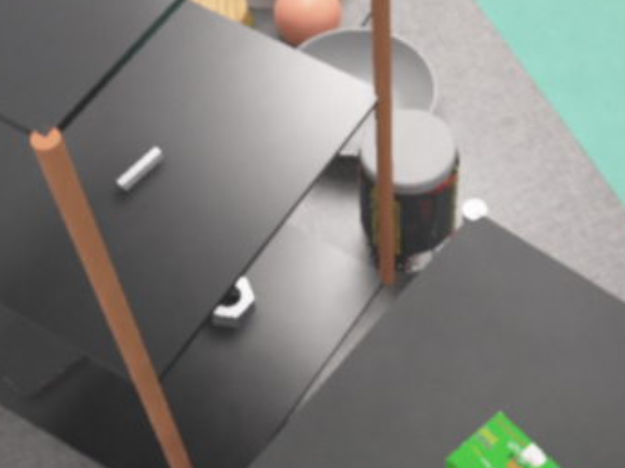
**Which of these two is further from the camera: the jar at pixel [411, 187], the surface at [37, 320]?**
The jar at pixel [411, 187]

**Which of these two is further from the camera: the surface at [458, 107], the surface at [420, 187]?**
The surface at [458, 107]

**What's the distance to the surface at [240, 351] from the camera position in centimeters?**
108.5 cm

